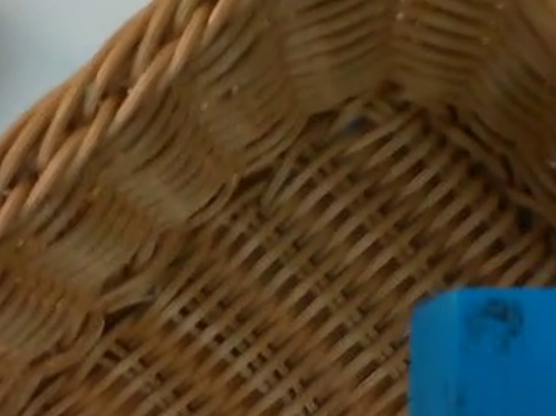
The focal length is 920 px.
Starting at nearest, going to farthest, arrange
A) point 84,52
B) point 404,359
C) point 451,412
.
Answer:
point 451,412, point 404,359, point 84,52

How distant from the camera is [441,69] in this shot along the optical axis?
220mm

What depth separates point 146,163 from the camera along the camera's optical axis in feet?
0.640

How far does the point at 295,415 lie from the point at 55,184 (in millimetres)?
86

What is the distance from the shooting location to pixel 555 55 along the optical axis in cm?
19.2

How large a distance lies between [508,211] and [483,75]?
0.113 ft

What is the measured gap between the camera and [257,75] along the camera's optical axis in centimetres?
20.0

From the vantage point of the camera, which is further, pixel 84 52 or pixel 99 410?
pixel 84 52

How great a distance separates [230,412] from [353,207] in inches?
2.33

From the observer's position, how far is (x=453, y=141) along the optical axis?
0.227 meters

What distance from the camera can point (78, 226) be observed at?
194 millimetres

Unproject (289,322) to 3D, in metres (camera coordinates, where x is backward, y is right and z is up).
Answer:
(-0.227, 0.003, -0.028)

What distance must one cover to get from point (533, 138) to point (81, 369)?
0.400ft

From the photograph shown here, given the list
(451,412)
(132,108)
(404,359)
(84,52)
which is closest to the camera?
(451,412)

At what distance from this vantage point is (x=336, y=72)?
216 millimetres

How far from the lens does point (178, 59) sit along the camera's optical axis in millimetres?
178

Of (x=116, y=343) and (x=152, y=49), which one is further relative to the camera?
(x=116, y=343)

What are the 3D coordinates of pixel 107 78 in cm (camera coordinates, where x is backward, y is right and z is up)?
(-18.0, -3.3, 2.5)

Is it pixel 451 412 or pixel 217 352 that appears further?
pixel 217 352

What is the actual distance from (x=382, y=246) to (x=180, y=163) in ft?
0.184

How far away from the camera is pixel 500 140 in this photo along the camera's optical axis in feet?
0.730

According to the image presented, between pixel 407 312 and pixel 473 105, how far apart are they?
5.2 centimetres

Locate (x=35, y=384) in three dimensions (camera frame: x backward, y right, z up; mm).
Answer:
(-225, -60, -44)
